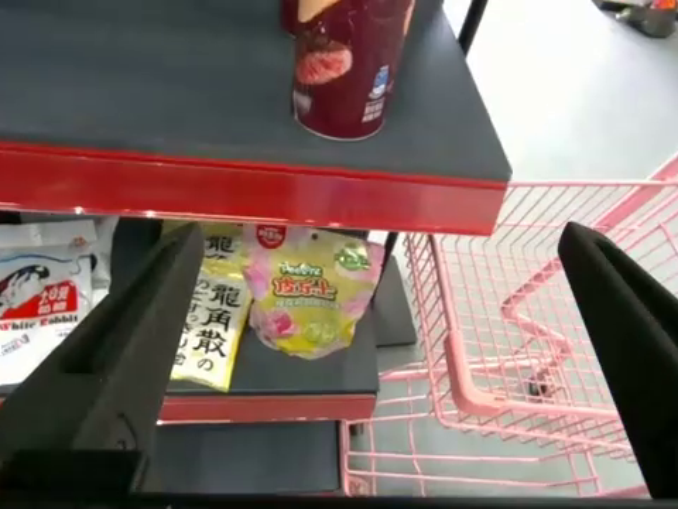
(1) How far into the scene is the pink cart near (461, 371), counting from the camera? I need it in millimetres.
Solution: 458 millimetres
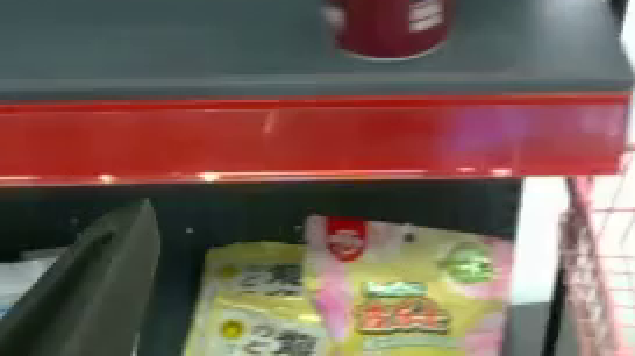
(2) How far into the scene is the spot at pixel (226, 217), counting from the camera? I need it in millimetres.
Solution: 840 millimetres
